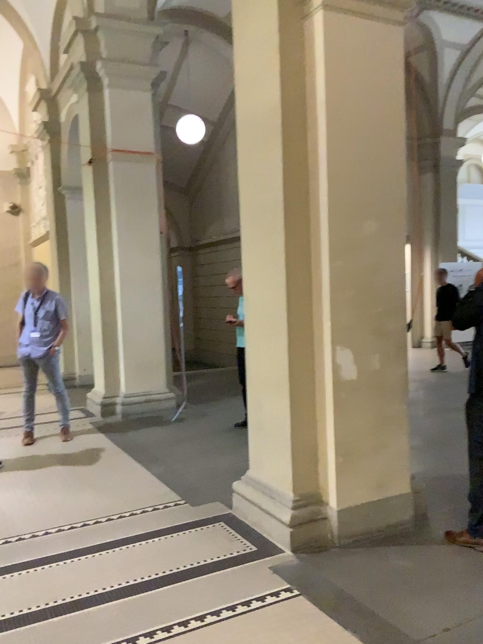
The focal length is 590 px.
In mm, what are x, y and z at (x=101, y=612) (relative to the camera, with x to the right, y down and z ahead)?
(-657, 1363, 2772)

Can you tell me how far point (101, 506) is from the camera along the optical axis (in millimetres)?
4111

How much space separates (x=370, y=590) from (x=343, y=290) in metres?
1.59

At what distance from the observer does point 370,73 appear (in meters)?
3.40

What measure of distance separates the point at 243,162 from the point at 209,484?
7.84 ft

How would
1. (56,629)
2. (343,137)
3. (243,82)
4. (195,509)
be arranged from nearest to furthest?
(56,629) < (343,137) < (243,82) < (195,509)

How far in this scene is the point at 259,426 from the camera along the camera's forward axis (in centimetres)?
371

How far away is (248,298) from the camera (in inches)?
147

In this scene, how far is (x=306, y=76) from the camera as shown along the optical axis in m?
3.33

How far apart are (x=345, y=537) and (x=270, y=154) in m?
2.27

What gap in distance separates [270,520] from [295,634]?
42.9 inches

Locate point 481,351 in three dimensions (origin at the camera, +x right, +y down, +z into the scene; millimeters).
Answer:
(1344, 165, 3283)

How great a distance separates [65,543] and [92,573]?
47 cm

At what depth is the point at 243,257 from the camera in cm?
382

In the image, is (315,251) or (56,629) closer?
(56,629)

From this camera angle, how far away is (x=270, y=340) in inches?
140

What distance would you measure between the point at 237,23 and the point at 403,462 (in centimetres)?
291

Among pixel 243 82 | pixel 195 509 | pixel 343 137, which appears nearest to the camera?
pixel 343 137

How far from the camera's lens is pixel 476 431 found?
3.34m

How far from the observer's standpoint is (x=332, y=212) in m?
3.35

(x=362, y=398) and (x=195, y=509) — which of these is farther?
(x=195, y=509)

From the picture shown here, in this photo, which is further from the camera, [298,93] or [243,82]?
[243,82]

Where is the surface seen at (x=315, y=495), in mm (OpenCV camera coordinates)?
(443, 1045, 3536)
